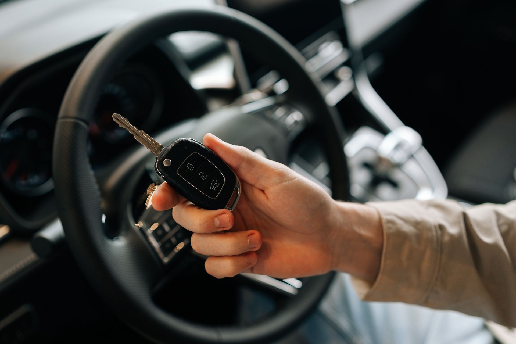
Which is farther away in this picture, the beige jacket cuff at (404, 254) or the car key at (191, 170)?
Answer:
the beige jacket cuff
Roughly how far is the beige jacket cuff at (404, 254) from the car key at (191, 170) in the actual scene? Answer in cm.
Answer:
22.2cm
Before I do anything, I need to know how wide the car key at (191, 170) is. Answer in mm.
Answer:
40mm
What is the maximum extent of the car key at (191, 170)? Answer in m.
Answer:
0.115m
